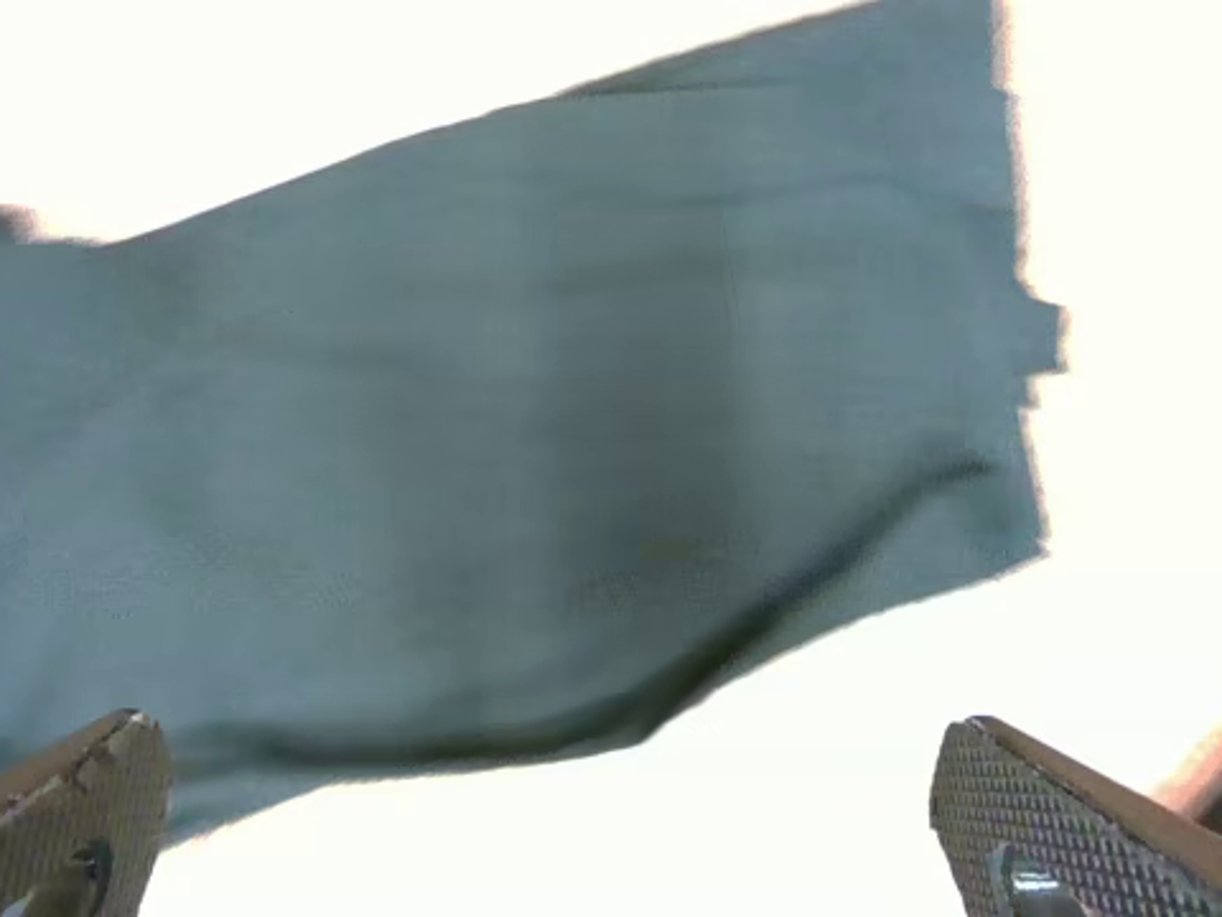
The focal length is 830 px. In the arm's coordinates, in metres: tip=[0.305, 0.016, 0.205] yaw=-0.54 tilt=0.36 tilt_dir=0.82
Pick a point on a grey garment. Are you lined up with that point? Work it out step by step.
Grey garment: pixel (372, 472)
Where the gripper would land: (507, 505)
Gap right in the picture ≈ -0.049 m
Gap up in the picture ≈ 0.012 m
Picture right, in the arm's axes = (cos(yaw), sin(yaw)) = (cos(-0.54), sin(-0.54)) = (0.858, -0.514)
Picture up, in the arm's axes = (-sin(yaw), cos(yaw)) = (0.514, 0.858)
Move = gap right · picture right + gap up · picture up = -0.049 · (0.858, -0.514) + 0.012 · (0.514, 0.858) = (-0.036, 0.035) m
Goal = tip + move = (0.305, 0.016) + (-0.036, 0.035) = (0.269, 0.051) m
Length of the move = √((-0.036)² + 0.035²) = 0.050 m
Lined up (within 0.02 m)? 0.050 ≥ 0.02, so no
